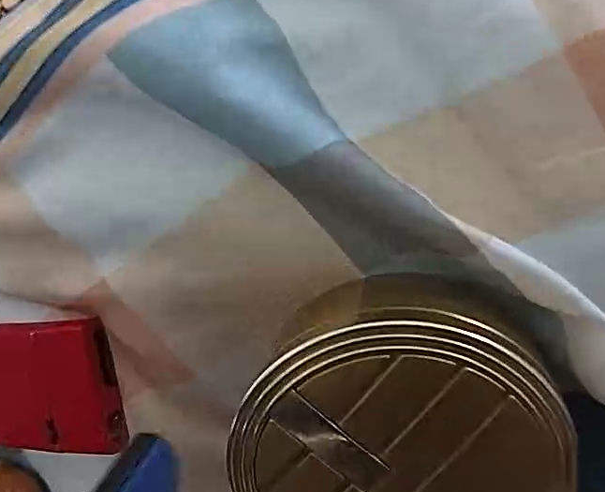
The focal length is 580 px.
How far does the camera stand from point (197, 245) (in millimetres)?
113

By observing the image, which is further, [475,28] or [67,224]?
[67,224]

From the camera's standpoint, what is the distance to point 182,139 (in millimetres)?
106

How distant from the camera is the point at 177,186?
110 mm

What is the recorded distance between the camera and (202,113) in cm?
10.3

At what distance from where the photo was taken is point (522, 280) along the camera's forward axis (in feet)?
0.312

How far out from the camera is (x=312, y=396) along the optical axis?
9.1cm

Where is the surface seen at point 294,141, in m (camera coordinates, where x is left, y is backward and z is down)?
(0.002, -0.100, -0.018)

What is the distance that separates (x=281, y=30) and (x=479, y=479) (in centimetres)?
8.4

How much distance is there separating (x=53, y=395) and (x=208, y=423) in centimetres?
4.1

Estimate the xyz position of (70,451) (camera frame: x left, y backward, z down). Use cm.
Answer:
(6.1, -13.3, 5.0)

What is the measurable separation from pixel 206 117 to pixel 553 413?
7.8cm

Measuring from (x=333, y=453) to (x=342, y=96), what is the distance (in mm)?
60

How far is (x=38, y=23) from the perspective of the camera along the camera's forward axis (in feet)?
0.351

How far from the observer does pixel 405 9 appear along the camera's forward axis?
3.59 inches

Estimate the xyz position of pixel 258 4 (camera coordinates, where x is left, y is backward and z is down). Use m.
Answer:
(0.009, -0.096, -0.043)

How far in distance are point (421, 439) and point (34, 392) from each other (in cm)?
9.9

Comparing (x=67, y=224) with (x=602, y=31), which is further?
(x=67, y=224)

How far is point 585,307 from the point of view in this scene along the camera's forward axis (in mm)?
92

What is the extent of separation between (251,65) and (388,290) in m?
0.046

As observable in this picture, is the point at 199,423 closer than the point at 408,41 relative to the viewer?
No
